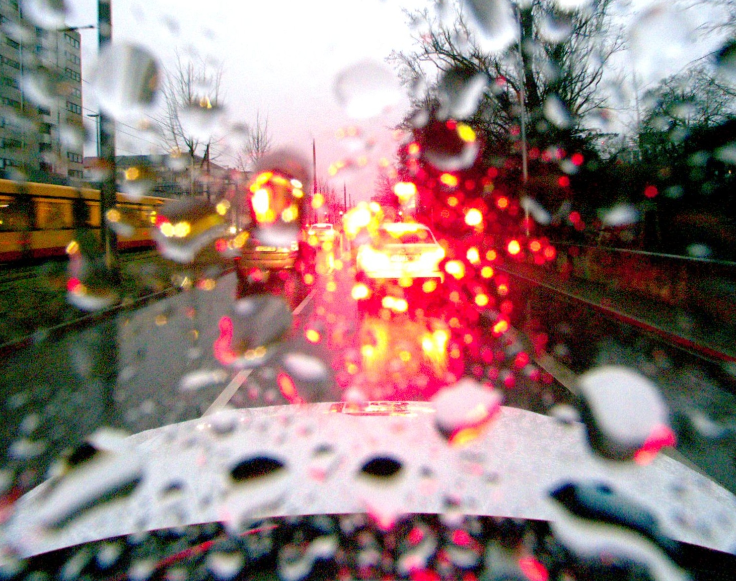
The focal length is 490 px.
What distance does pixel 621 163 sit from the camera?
36.2ft

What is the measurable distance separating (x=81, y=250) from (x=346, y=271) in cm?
1581

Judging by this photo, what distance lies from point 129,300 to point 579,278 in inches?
373

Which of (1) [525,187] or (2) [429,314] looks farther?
(1) [525,187]

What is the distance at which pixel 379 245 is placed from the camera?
9.32m

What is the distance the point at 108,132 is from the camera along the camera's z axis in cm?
1030

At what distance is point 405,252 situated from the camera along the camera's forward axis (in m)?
9.34

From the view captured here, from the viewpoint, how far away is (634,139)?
10.7 metres

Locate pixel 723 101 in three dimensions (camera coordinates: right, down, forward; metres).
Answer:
(7.41, -3.88, 9.80)

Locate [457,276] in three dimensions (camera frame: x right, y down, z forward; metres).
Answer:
(1.69, -0.29, 9.36)

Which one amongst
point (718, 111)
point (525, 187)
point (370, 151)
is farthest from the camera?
point (370, 151)

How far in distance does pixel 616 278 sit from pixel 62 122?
8418 cm

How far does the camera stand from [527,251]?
14.9 meters

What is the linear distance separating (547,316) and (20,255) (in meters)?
17.2

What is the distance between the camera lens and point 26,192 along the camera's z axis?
16.7 metres

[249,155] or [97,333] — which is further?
[249,155]

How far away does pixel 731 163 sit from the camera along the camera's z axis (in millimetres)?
9630

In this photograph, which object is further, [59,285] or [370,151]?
[370,151]

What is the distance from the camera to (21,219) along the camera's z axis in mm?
16522

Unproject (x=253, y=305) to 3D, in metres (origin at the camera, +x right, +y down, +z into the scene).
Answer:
(-2.75, 0.31, 11.84)

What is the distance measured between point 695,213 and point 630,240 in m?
2.27

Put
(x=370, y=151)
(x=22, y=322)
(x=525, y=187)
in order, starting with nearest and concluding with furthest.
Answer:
(x=22, y=322) < (x=525, y=187) < (x=370, y=151)

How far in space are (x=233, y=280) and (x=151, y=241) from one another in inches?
687
